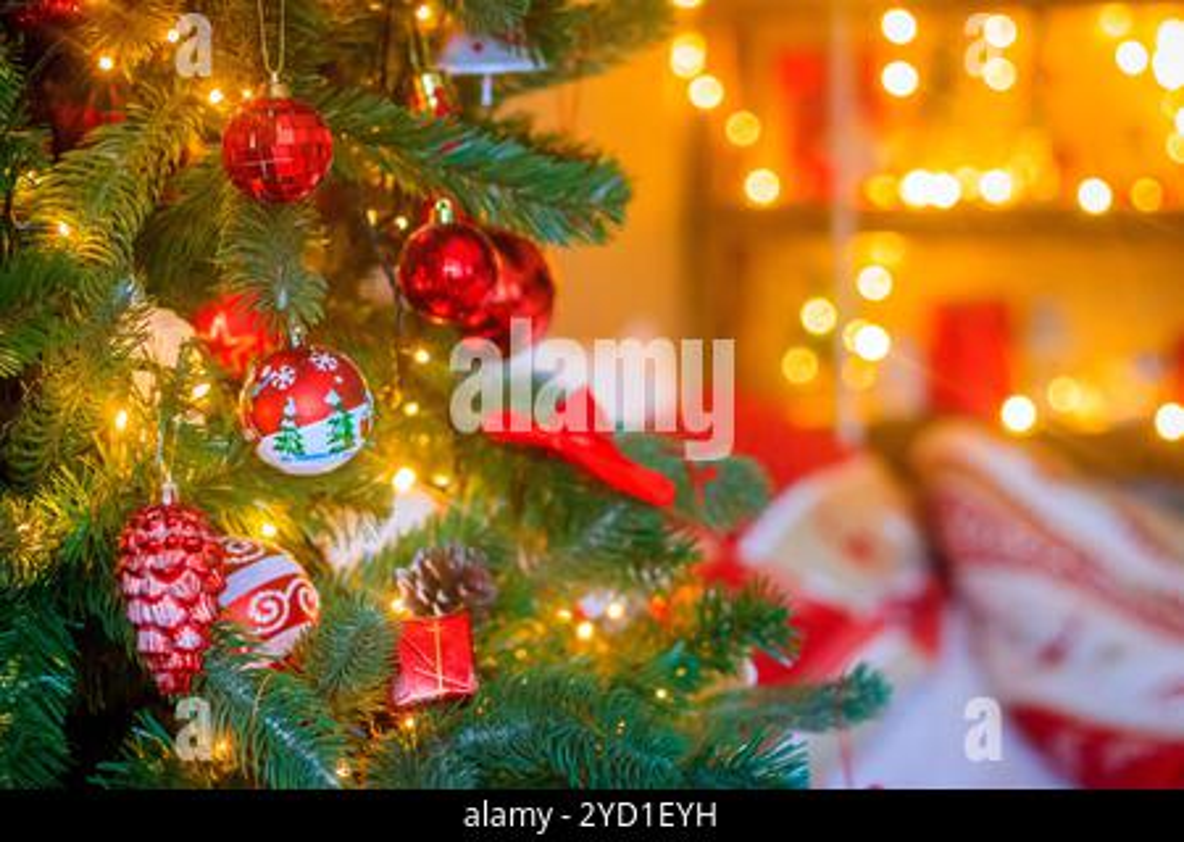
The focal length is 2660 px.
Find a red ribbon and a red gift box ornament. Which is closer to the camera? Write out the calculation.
Red ribbon: pixel (582, 448), depth ≈ 141.2 cm
Red gift box ornament: pixel (435, 661), depth ≈ 127.0 cm
Compare the depths: 127.0 < 141.2
Closer to the camera: red gift box ornament
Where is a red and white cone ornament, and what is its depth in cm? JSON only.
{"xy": [172, 590], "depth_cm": 117.7}
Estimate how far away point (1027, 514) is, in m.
2.02
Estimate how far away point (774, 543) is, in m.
2.04
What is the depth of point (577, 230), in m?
1.31
